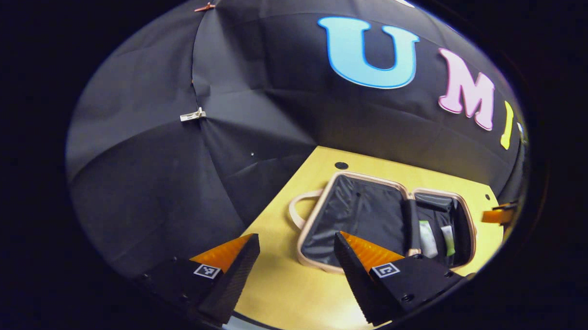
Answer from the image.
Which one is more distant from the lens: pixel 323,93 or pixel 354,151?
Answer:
Pixel 354,151, it's more distant.
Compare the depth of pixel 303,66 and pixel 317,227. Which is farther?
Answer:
Pixel 303,66 is farther.
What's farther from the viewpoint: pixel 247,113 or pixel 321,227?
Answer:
My answer is pixel 247,113.
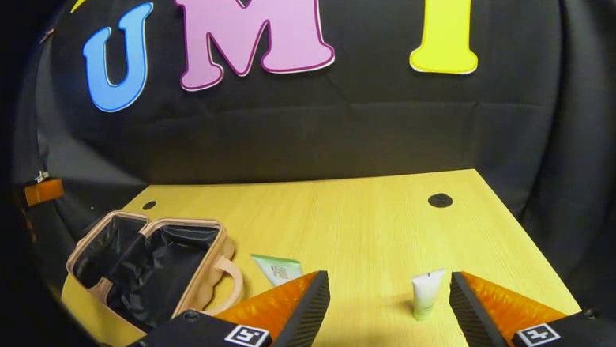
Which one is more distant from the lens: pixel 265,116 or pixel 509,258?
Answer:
Pixel 265,116, it's more distant.
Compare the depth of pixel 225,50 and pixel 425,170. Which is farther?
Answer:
Pixel 425,170 is farther.
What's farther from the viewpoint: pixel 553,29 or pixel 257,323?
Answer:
My answer is pixel 553,29.
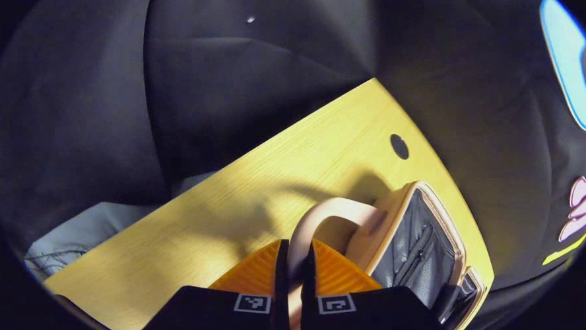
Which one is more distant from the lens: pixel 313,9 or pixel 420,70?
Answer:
Pixel 420,70, it's more distant.
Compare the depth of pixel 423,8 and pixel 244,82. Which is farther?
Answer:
Pixel 244,82 is farther.
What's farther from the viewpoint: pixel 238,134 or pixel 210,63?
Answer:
My answer is pixel 238,134.
